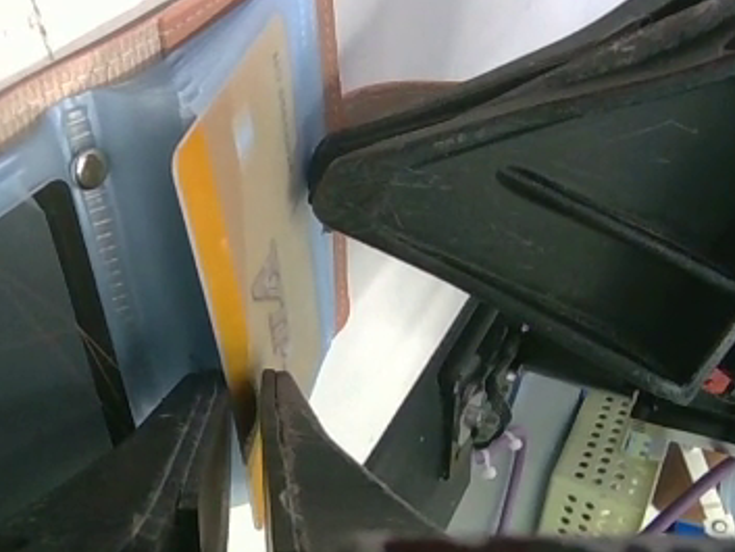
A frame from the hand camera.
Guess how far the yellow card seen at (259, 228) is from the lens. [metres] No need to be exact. ~0.15 m
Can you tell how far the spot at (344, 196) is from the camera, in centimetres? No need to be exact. ~16 cm
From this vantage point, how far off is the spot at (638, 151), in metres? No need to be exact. ~0.16 m
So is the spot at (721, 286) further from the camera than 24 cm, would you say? no
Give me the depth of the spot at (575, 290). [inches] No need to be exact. ~7 in
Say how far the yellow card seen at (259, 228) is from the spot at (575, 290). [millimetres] ~66 mm
